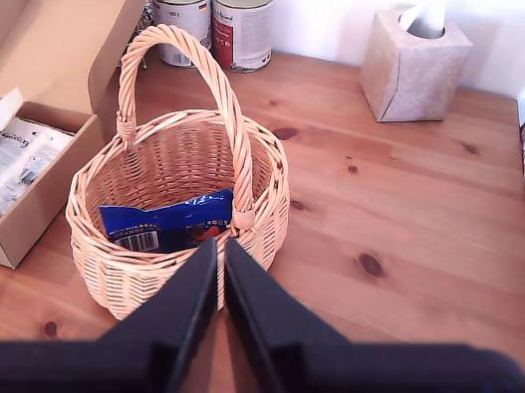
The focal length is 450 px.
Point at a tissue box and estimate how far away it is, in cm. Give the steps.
Pixel: (410, 74)
Endpoints: (365, 58), (458, 81)
Size in the image = √((458 − 365)² + (81 − 58)²) = 96 px
True size ≈ 13.3 cm
Depth = focal length × true size ÷ size in the image = 450 × 13.3 ÷ 96 = 62.3 cm
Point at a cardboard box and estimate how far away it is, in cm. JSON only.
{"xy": [45, 30], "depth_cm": 66.6}
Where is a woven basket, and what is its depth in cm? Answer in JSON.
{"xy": [191, 153], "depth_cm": 51.8}
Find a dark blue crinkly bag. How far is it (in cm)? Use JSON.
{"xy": [176, 228], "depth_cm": 37.0}
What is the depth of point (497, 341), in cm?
42.3
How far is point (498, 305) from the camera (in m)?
0.449
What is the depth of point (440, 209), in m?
0.542
